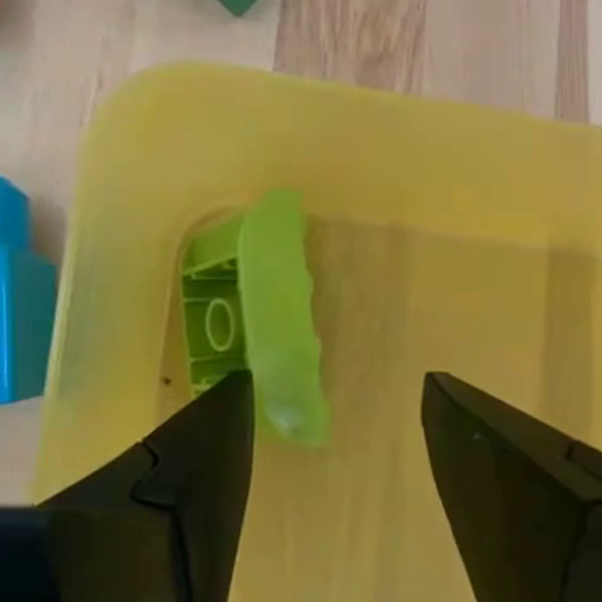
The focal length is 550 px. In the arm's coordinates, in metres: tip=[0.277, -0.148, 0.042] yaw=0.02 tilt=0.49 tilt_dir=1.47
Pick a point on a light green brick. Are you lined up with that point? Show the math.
Light green brick: at (256, 316)
Going straight down, the gripper lands at: (315, 393)
Offset right in the image ≈ -0.018 m
Offset up in the image ≈ 0.016 m
Image right, in the arm's axes = (cos(yaw), sin(yaw)) = (cos(0.02), sin(0.02)) = (1.000, 0.020)
Image up, in the arm's axes = (-sin(yaw), cos(yaw)) = (-0.020, 1.000)
Move = offset right * image right + offset up * image up = -0.018 * (1.000, 0.020) + 0.016 * (-0.020, 1.000) = (-0.018, 0.016) m
New position = tip + move = (0.277, -0.148) + (-0.018, 0.016) = (0.259, -0.132) m
Distance to move = sqrt((-0.018)^2 + 0.016^2) = 0.024 m
Lined up (within 0.02 m)? 0.024 >= 0.02, so no
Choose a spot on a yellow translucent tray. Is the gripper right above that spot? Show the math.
Yellow translucent tray: at (512, 285)
Going straight down, the gripper lands at: (315, 393)
Offset right in the image ≈ 0.065 m
Offset up in the image ≈ 0.035 m
Image right, in the arm's axes = (cos(yaw), sin(yaw)) = (cos(0.02), sin(0.02)) = (1.000, 0.020)
Image up, in the arm's axes = (-sin(yaw), cos(yaw)) = (-0.020, 1.000)
Move = offset right * image right + offset up * image up = 0.065 * (1.000, 0.020) + 0.035 * (-0.020, 1.000) = (0.064, 0.036) m
New position = tip + move = (0.277, -0.148) + (0.064, 0.036) = (0.341, -0.112) m
Distance to move = sqrt(0.064^2 + 0.036^2) = 0.073 m
Lined up (within 0.02 m)? 0.073 >= 0.02, so no
